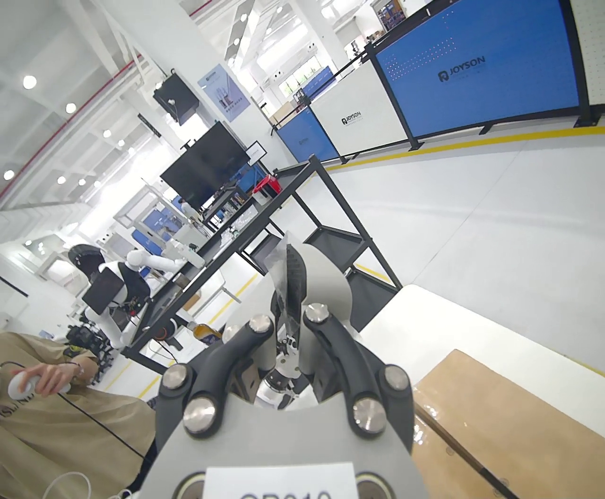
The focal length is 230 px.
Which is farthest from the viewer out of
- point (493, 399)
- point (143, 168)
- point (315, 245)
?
point (143, 168)

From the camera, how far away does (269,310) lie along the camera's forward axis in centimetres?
9.4

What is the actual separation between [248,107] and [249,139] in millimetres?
482

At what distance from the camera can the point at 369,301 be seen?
1026mm

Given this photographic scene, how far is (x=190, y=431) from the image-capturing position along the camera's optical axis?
0.05 meters

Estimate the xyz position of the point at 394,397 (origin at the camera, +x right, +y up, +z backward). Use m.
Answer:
(0.026, -0.043, -0.063)

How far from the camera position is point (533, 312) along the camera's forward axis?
35.42 inches

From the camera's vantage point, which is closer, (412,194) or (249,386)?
(249,386)

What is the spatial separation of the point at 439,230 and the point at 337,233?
3.120 ft

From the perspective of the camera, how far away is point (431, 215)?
65.44 inches

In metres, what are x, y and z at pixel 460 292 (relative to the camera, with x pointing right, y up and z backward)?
(0.830, -0.242, -1.159)

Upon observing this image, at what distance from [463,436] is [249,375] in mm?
368

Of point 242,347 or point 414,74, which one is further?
point 414,74

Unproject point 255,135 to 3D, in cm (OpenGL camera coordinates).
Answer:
(-76.2, 182.9, -369.9)

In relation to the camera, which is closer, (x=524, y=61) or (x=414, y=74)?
(x=524, y=61)

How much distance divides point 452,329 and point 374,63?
2543 mm

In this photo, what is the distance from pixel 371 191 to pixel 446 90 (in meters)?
1.10

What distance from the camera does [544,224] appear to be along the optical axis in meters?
1.11

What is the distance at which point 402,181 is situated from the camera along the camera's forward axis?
224.2cm

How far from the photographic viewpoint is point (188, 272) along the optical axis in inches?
31.69

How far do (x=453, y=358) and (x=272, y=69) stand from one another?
5.92 m

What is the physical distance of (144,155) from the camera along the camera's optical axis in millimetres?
4539

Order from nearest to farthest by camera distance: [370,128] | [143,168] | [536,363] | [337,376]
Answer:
1. [337,376]
2. [536,363]
3. [370,128]
4. [143,168]
